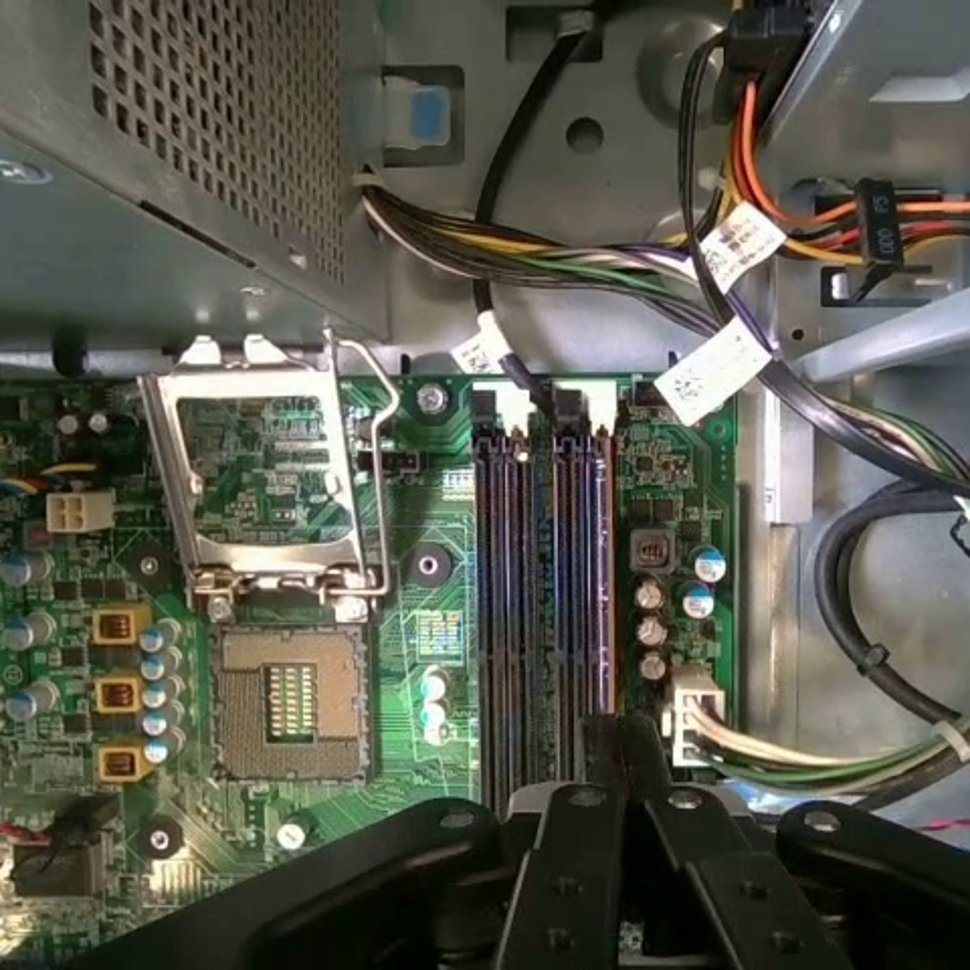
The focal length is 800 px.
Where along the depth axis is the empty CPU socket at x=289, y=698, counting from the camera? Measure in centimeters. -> 21 centimeters
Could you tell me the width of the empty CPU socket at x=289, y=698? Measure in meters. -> 0.04 meters
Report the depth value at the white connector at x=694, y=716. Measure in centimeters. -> 19 centimeters
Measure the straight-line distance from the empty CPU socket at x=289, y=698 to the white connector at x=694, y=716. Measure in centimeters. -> 11 centimeters
